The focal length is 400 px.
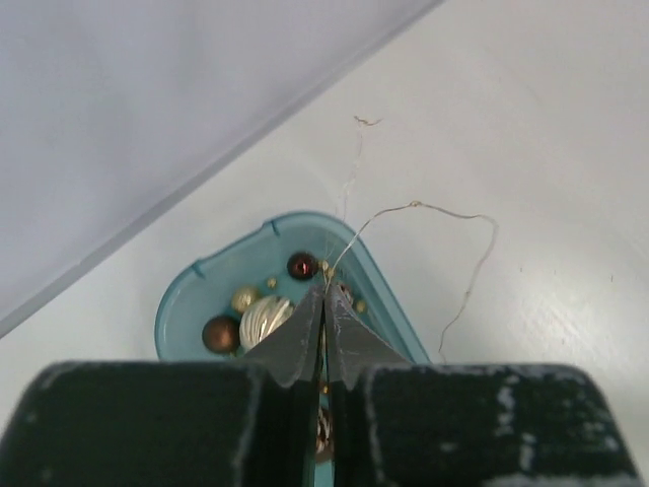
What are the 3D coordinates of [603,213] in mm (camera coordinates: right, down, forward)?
(310, -37, 440)

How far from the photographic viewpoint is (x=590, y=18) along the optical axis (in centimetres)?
48.9

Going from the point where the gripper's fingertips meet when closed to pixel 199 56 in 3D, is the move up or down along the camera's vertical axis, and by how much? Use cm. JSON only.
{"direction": "up", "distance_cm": 21.3}

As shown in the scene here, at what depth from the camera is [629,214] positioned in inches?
17.12

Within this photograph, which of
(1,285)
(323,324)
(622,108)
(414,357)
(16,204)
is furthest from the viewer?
(1,285)

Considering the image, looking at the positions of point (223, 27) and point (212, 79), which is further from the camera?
point (212, 79)

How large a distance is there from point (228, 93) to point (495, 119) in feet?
1.071

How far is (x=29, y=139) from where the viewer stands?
37.3cm

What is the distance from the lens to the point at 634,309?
415mm

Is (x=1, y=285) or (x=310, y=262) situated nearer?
(x=310, y=262)

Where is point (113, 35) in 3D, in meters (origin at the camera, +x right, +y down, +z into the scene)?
(-0.185, -0.182, 0.338)

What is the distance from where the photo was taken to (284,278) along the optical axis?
1.583 ft

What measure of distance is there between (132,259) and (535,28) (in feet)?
2.013

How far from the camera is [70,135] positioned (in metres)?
0.394

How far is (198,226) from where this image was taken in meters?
0.535

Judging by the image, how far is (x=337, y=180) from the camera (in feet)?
1.675

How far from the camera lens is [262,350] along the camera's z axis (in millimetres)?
87

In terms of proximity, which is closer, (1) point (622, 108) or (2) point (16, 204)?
(2) point (16, 204)

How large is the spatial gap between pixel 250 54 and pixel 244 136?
0.418ft

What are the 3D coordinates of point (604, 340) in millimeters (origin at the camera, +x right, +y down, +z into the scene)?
(293, 99, 415)

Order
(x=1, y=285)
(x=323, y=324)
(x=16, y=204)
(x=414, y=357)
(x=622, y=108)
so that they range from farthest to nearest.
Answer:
(x=1, y=285), (x=622, y=108), (x=16, y=204), (x=414, y=357), (x=323, y=324)

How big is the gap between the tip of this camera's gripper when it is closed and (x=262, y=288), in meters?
0.346

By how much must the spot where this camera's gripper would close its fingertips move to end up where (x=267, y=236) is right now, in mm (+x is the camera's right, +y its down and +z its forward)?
(-64, -28, 281)

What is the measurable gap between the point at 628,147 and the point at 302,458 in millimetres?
539

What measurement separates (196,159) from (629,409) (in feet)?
1.892

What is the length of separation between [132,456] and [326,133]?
1.720ft

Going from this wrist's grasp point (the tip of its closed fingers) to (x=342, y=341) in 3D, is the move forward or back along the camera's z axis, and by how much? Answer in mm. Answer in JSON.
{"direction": "back", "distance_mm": 58}
